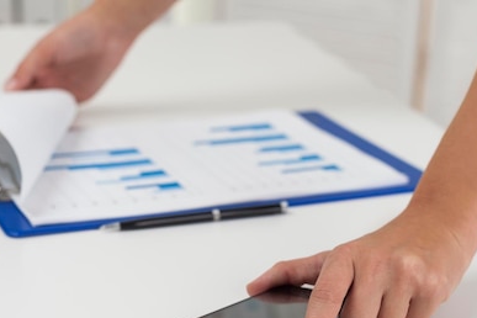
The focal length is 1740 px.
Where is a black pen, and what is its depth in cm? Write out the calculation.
Pixel: (199, 216)
Endpoints: (100, 228), (285, 206)
Size in pixels = sqrt((285 - 100)**2 + (228 - 206)**2) = 186 px
Actual size ~ 12.0 cm
Depth = focal length * actual size / size in pixels = 1740 * 12.0 / 186 = 112.3 cm
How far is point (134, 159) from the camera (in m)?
1.214
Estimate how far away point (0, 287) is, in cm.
100.7
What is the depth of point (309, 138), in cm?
127.6
